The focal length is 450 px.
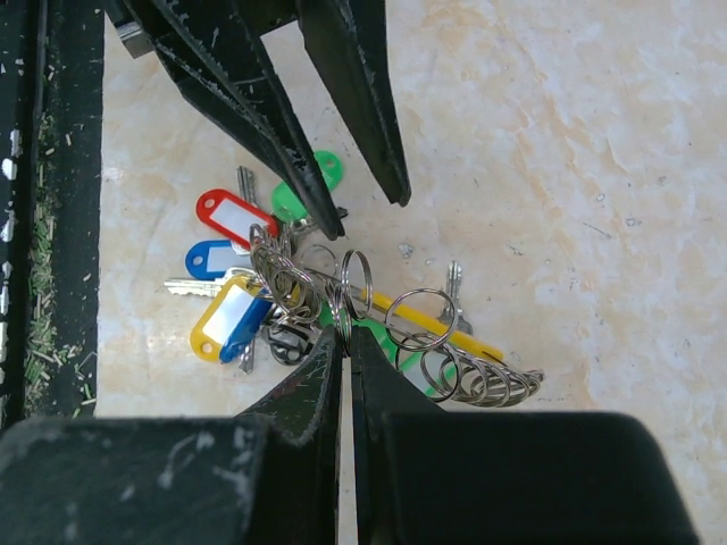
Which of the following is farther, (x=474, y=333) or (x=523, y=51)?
(x=523, y=51)

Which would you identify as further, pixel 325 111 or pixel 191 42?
pixel 325 111

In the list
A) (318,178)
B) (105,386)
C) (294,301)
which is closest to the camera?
(318,178)

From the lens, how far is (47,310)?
0.24m

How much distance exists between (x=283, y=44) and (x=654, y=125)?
0.24 meters

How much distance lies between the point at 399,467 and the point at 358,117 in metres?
0.12

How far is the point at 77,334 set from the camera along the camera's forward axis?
0.24m

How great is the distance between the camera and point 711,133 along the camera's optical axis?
0.29 meters

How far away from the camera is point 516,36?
291 millimetres

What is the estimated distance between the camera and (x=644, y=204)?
277 mm

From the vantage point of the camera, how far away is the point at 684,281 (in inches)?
10.62

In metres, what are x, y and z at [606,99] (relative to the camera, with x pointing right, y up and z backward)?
(0.159, 0.116, -0.289)

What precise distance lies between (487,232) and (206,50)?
19.3 centimetres

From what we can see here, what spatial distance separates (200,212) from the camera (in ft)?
0.79

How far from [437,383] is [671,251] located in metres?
0.17

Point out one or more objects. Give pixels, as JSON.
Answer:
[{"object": "keyring", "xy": [483, 382]}]

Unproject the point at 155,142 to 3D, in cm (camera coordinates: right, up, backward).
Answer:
(-11.6, 7.5, -24.7)

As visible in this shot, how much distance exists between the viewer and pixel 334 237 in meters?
0.14
